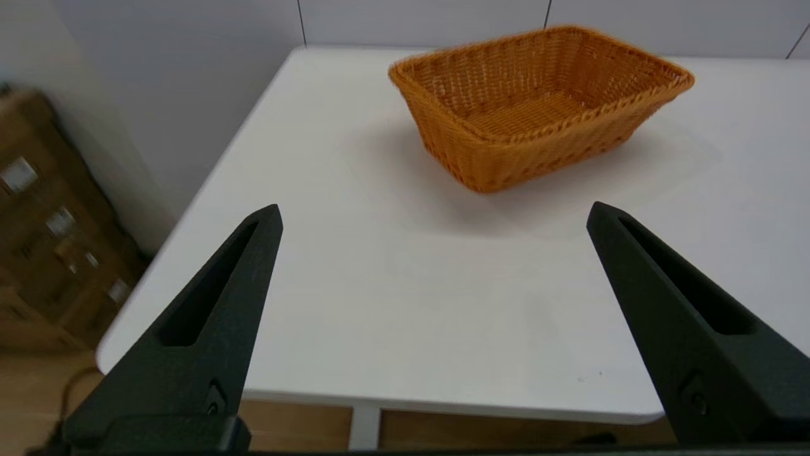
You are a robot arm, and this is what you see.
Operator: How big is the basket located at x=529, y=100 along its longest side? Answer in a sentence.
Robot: That's around 0.287 meters.
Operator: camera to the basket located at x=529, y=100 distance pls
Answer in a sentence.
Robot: That's 0.563 meters.
